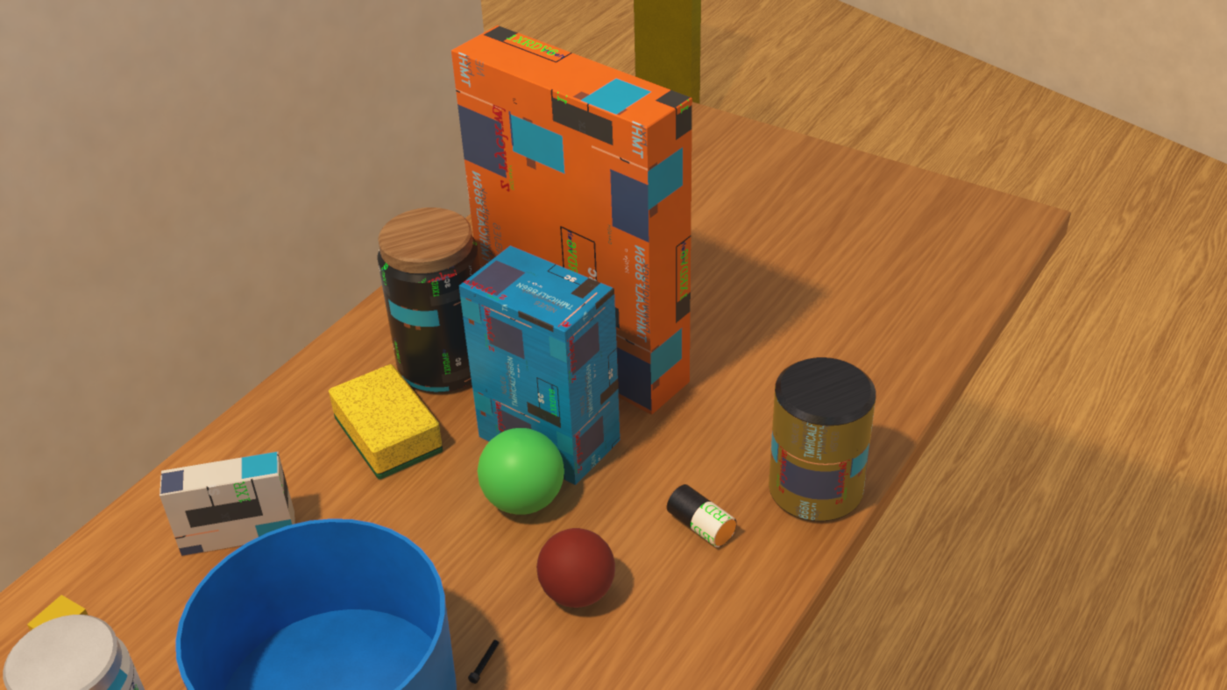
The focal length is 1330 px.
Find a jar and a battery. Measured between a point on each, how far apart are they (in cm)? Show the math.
Jar: pixel (428, 295), depth ≈ 107.5 cm
Battery: pixel (701, 515), depth ≈ 100.0 cm
Gap across the image ≈ 27.4 cm
Depth gap = 107.5 − 100.0 = 7.5 cm
Distance = √(gap across the image² + depth gap²) = √(27.4² + 7.5²) = 28.4 cm
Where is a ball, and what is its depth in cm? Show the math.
Location: (576, 567)
Edges: (575, 528), (575, 607)
Size in pixels = 607 − 528 = 79 px
Physical size ≈ 5.5 cm
Depth = focal length × physical size / size in pixels = 1330 × 5.5 / 79 = 92.6 cm
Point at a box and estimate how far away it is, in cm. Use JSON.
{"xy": [585, 188], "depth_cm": 102.0}
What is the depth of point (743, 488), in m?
1.053
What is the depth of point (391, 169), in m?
1.588
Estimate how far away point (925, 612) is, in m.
2.118
